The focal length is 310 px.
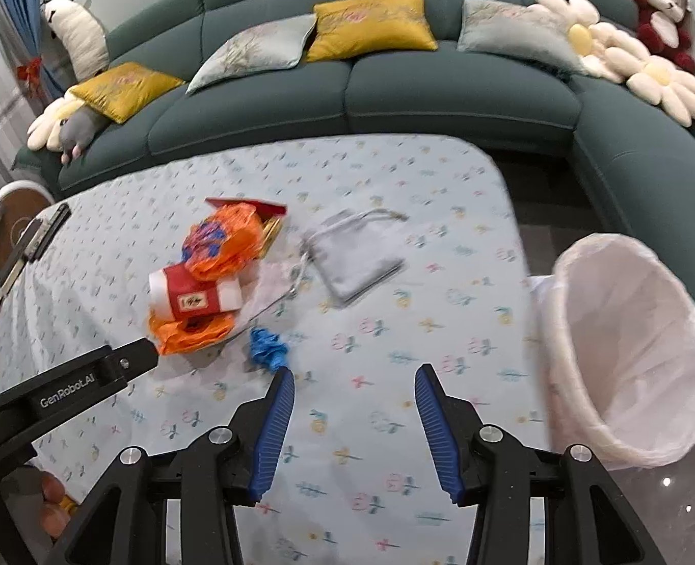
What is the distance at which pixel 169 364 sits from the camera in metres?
0.285

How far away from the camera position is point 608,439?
0.159 meters

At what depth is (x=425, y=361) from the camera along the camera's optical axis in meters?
0.256

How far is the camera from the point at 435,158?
1.350 ft

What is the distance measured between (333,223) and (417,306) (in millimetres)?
129

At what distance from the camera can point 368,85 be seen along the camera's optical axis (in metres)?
0.748

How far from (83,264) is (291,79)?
0.752 m

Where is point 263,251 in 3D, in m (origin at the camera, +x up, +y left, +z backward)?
(0.035, 0.095, -0.348)

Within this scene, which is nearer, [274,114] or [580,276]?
[580,276]

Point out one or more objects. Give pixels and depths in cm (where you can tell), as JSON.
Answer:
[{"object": "curved sofa", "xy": [454, 87], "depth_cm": 70.1}, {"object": "lined bin", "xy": [627, 352]}, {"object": "table", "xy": [454, 199], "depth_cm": 35.9}]

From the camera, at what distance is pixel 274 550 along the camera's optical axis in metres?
0.178

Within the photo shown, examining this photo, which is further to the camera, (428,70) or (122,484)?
(428,70)

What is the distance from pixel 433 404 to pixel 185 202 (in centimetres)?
47.9

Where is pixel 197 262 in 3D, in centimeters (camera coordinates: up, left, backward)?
(1.9, 14.0, -27.2)

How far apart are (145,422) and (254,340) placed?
15.3 centimetres

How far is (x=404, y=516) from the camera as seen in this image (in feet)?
0.612

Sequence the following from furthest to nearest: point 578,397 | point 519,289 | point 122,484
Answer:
point 519,289
point 578,397
point 122,484

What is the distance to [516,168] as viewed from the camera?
1.032 metres
